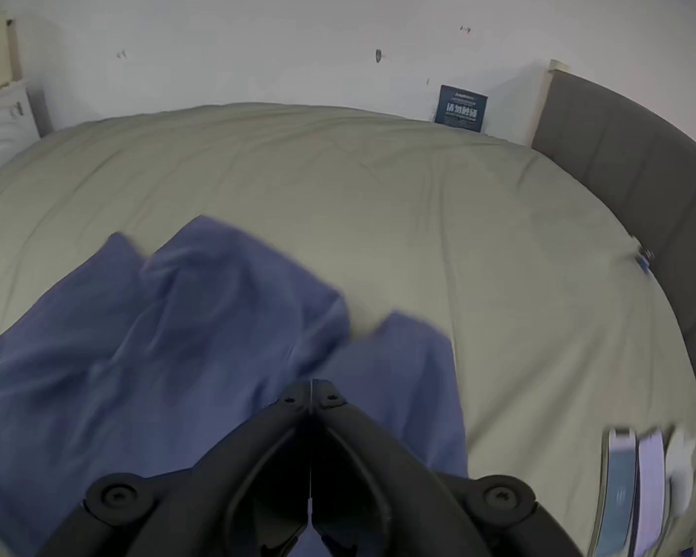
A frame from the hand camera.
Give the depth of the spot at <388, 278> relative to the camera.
29 cm.
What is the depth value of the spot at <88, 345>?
17 cm.
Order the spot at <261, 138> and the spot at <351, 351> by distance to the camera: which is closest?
The spot at <351, 351>.
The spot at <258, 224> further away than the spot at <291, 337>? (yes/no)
Yes.
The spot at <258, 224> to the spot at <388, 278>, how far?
16 cm.
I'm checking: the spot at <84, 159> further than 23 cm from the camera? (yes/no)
Yes.
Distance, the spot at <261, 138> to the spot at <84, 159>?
47 cm.
